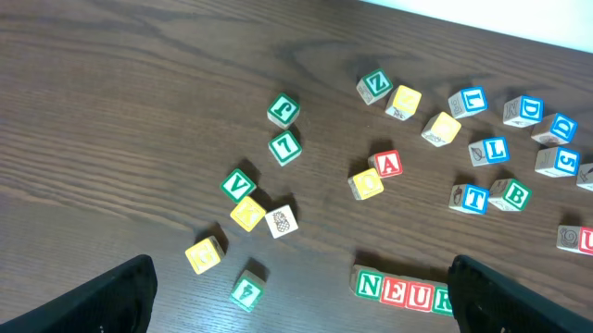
Q: How deep is the yellow block at column 247, row 213 relative to the fingertips, in the gripper's pointing direction, in millimetres? Say it as you would aloud.
A: two hundred fourteen millimetres
Q: Please report the distance between the fingertips and the yellow-edged block at column 205, row 253. Answer in millimetres. Say it as you would aloud.
A: two hundred sixty-nine millimetres
Q: The gripper needs to line up with the yellow block at column 247, row 213; what side-to-side move does that take, in millimetres? Say it as you would aloud.
A: fifty-eight millimetres left
